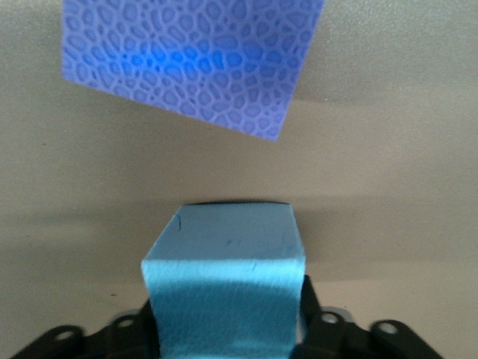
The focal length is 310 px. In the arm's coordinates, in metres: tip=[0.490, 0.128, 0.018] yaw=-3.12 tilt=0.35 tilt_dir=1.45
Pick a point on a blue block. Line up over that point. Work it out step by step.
Blue block: at (226, 292)
Where the gripper would land: (236, 290)
Error right in the picture ≈ 0.001 m
Error up in the picture ≈ 0.034 m
Picture right, in the arm's axes = (cos(yaw), sin(yaw)) = (cos(-3.12), sin(-3.12)) = (-1.000, -0.022)
Picture up, in the arm's axes = (-sin(yaw), cos(yaw)) = (0.022, -1.000)
Move = error right × picture right + error up × picture up = 0.001 × (-1.000, -0.022) + 0.034 × (0.022, -1.000) = (0.000, -0.034) m
Target = tip + move = (0.490, 0.128) + (0.000, -0.034) = (0.490, 0.094) m
Distance to move = √(0.000² + (-0.034)²) = 0.034 m
Lined up to begin with (within 0.02 m)? 0.034 ≥ 0.02, so no
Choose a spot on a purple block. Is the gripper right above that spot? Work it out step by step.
Purple block: at (192, 54)
Where the gripper would land: (236, 290)
Error right in the picture ≈ -0.002 m
Error up in the picture ≈ 0.120 m
Picture right, in the arm's axes = (cos(yaw), sin(yaw)) = (cos(-3.12), sin(-3.12)) = (-1.000, -0.022)
Picture up, in the arm's axes = (-sin(yaw), cos(yaw)) = (0.022, -1.000)
Move = error right × picture right + error up × picture up = -0.002 × (-1.000, -0.022) + 0.120 × (0.022, -1.000) = (0.005, -0.120) m
Target = tip + move = (0.490, 0.128) + (0.005, -0.120) = (0.495, 0.008) m
Distance to move = √(0.005² + (-0.120)²) = 0.120 m
Lined up (within 0.02 m)? 0.120 ≥ 0.02, so no
